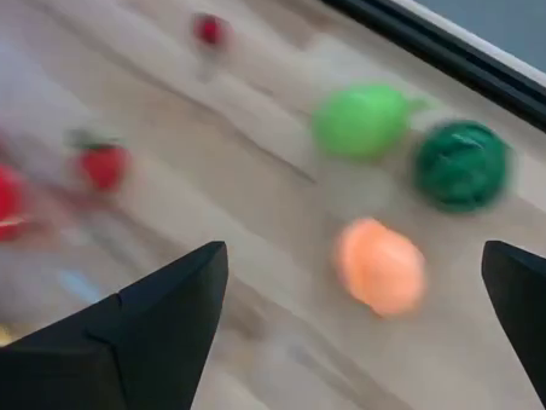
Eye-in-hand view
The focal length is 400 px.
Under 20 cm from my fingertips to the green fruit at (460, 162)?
Yep.
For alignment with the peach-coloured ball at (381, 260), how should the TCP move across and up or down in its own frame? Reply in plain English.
The alignment correction needed for the peach-coloured ball at (381, 260) in the end effector's frame is 2.1 cm to the right and 6.8 cm down.
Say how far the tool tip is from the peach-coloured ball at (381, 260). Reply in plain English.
Measured at the fingertips, my distance to the peach-coloured ball at (381, 260) is 13.5 cm.
